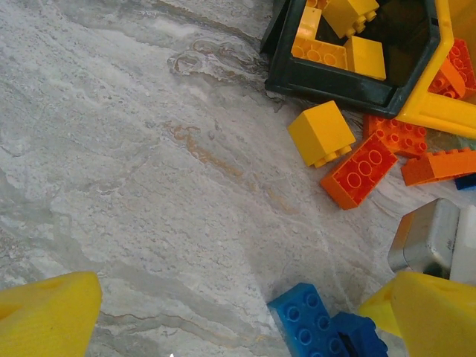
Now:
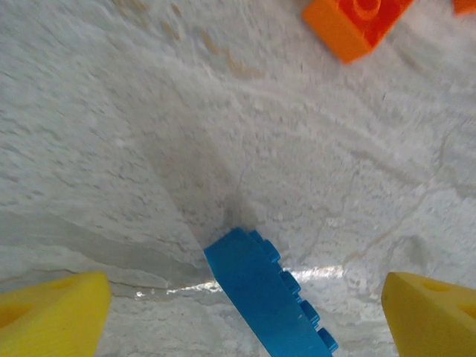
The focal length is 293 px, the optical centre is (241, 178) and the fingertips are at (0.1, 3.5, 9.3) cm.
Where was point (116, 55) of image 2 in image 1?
[223, 196]
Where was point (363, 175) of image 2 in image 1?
[357, 277]
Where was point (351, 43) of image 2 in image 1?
[346, 199]
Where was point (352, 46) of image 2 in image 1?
[347, 201]
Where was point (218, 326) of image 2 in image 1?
out of view
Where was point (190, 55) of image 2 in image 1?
[260, 199]
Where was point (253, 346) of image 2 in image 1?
out of view
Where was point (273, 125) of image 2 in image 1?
[303, 241]
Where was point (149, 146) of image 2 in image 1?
[234, 247]
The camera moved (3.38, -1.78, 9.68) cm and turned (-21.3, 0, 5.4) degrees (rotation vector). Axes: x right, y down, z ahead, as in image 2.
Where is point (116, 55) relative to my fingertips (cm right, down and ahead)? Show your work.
In image 1: (223, 196)
Lens distortion: small
With the camera's turn undone = (223, 196) rotated by (21.3, 0, -5.4) degrees = (219, 86)
Shift in x = 219 - 116 = 103 px
Pixels from centre = 219 - 241 = -22 px
Depth = (focal length * move right - pixels from centre * move ahead) / shift = (293 * 3.38 - (-22) * 9.68) / 103 = (990.34 - (-212.96)) / 103 = 1203.3 / 103 = 11.7 cm
Right of the camera = (x - centre x) * depth / focal length = (116 - 241) * 11.7 / 293 = -5.0 cm
Down from the camera = (y - centre y) * depth / focal length = (55 - 178) * 11.7 / 293 = -4.9 cm
Offset = (right, down, depth) - fingertips = (-5.0, -4.9, 11.7) - (0.1, 3.5, 9.3) = (-5.1, -8.4, 2.4) cm
Between the fingers? no
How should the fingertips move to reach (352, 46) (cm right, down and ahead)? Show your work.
In image 1: (347, 201)
Lens distortion: small
With the camera's turn undone = (347, 201) rotated by (21.3, 0, -5.4) degrees = (349, 79)
Shift in y = 79 - 46 = 33 px
Pixels from centre = 79 - 178 = -99 px
Depth = (focal length * move down - pixels from centre * move ahead) / shift = (293 * (-1.78) - (-99) * 9.68) / 33 = (-521.54 - (-958.32)) / 33 = 436.78 / 33 = 13.2 cm
Right of the camera = (x - centre x) * depth / focal length = (352 - 241) * 13.2 / 293 = 5.0 cm
Down from the camera = (y - centre y) * depth / focal length = (46 - 178) * 13.2 / 293 = -5.9 cm
Offset = (right, down, depth) - fingertips = (5.0, -5.9, 13.2) - (0.1, 3.5, 9.3) = (4.9, -9.4, 3.9) cm
Between the fingers? no
